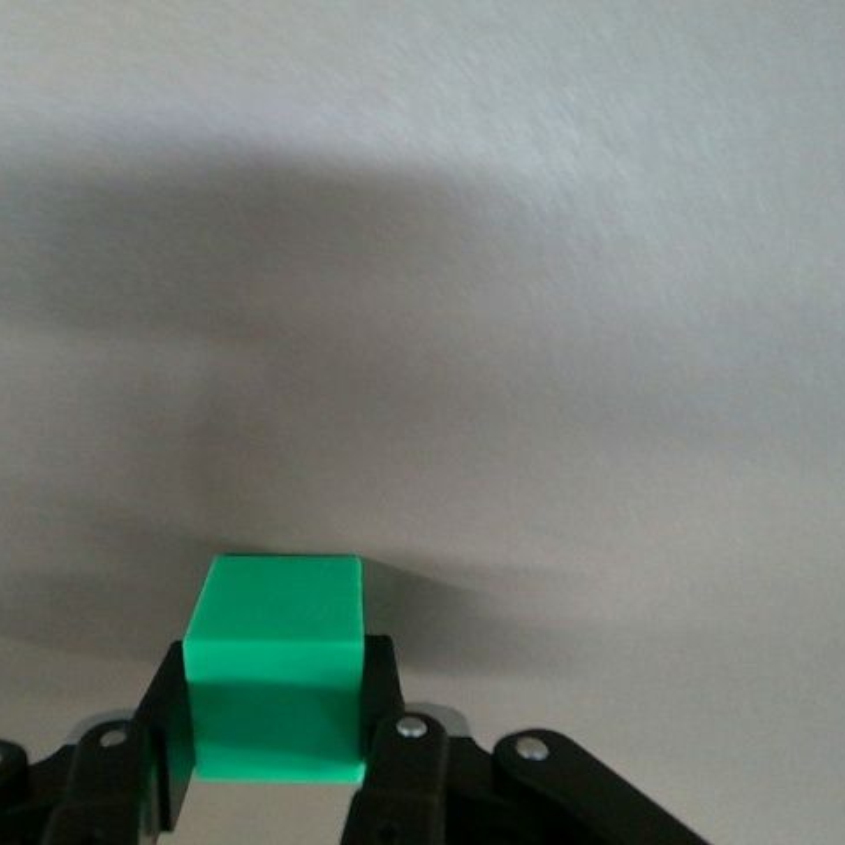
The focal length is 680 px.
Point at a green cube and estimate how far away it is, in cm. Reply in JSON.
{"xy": [277, 678], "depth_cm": 13.3}
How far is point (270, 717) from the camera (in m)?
0.134
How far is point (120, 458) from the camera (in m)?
0.159
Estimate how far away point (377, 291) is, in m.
0.143
